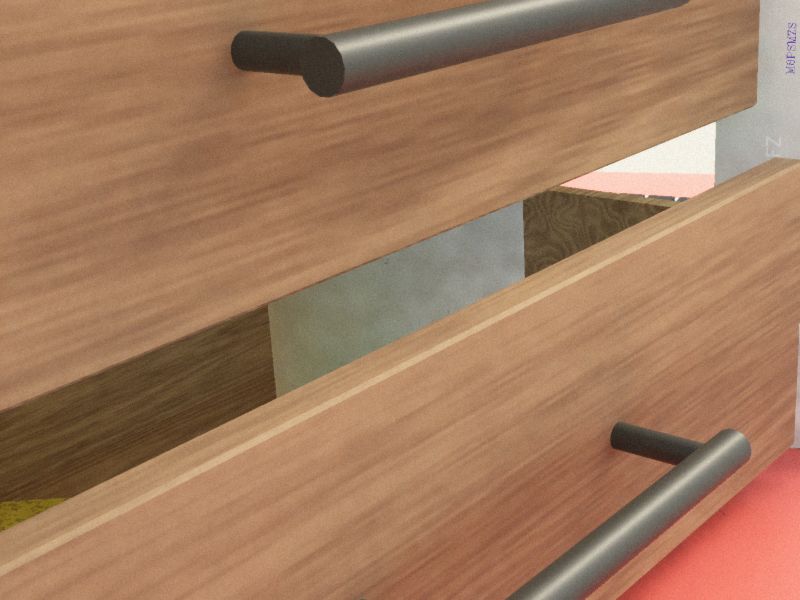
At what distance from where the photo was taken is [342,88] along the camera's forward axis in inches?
9.02

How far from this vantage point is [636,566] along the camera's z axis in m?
0.39

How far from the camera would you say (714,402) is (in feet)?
1.34

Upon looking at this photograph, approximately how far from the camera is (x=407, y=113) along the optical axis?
29.8 cm

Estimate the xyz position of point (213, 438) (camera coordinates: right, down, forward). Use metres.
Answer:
(-0.036, 0.027, 0.251)

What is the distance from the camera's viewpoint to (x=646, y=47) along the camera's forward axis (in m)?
0.38

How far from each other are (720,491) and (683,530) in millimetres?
25

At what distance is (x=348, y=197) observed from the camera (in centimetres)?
28.7

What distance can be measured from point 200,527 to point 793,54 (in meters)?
0.30

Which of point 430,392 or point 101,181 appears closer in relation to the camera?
point 101,181

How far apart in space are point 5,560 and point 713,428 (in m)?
0.26

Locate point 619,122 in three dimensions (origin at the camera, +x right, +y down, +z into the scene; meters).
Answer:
(0.063, -0.051, 0.372)

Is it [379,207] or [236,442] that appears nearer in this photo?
[236,442]

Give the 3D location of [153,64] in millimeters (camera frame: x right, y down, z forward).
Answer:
(-45, -43, 239)

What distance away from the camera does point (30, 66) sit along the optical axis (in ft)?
0.72

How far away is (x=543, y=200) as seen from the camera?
0.50 meters

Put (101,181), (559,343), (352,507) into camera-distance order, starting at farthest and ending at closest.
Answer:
(559,343) > (352,507) > (101,181)

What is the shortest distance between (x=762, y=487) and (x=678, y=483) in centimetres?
16.2

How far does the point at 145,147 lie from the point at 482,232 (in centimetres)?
18.0

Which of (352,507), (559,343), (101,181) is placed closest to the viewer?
(101,181)

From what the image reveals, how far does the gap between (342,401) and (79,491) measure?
0.23 m

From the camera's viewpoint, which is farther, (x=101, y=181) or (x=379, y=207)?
(x=379, y=207)

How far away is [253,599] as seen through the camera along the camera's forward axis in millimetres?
257
